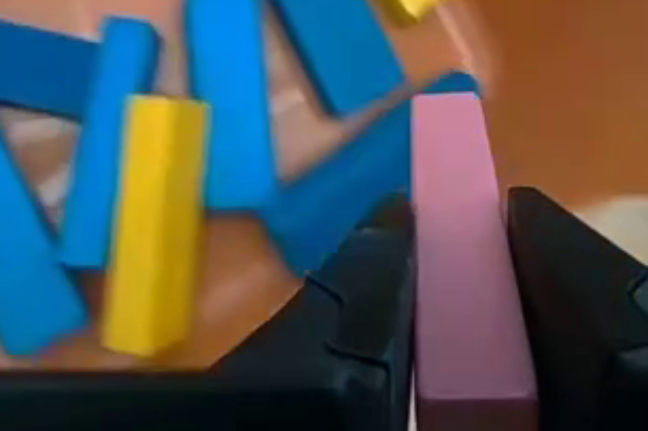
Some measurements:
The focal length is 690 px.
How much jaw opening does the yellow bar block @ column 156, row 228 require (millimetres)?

25 millimetres

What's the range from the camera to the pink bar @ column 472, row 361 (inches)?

3 inches

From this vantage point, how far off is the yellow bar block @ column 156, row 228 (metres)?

0.20 metres

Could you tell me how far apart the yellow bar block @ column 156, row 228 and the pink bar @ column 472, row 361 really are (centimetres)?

14 centimetres

